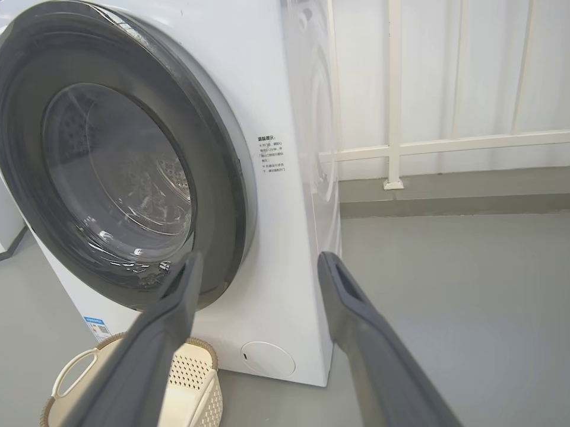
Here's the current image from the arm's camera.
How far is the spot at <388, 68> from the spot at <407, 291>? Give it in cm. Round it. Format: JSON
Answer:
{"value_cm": 72}
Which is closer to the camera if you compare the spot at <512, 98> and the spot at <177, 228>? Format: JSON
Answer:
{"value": "spot at <177, 228>"}
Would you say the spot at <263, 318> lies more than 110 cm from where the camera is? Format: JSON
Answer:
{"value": false}
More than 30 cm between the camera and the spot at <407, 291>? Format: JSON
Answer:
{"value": true}
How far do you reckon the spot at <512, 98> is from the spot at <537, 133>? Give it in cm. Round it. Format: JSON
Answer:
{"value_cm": 15}
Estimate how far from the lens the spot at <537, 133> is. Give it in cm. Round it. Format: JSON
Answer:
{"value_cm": 104}
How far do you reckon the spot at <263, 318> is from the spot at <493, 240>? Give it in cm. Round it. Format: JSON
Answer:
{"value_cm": 79}
